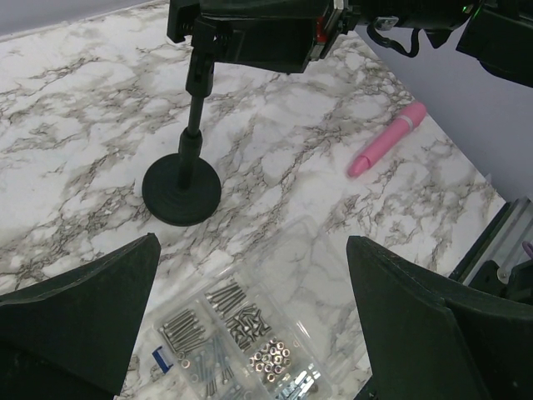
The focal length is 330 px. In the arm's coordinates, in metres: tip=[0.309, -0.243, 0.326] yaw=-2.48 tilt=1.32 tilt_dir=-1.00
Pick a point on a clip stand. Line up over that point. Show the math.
Clip stand: pixel (181, 189)
Going straight down, the gripper lands at: (189, 315)
Gap right in the picture ~ -0.028 m
Gap up in the picture ~ 0.164 m
Picture right, in the arm's axes = (cos(yaw), sin(yaw)) = (cos(-2.48), sin(-2.48)) = (-0.789, -0.614)
Picture up, in the arm's axes = (-sin(yaw), cos(yaw)) = (0.614, -0.789)
Move = gap right * picture right + gap up * picture up = -0.028 * (-0.789, -0.614) + 0.164 * (0.614, -0.789) = (0.123, -0.112) m
Goal = tip + move = (0.309, -0.243) + (0.123, -0.112) = (0.432, -0.355) m
Distance to move = sqrt(0.123**2 + (-0.112)**2) = 0.166 m
Lined up to begin with (within 0.02 m)? 0.166 >= 0.02, so no
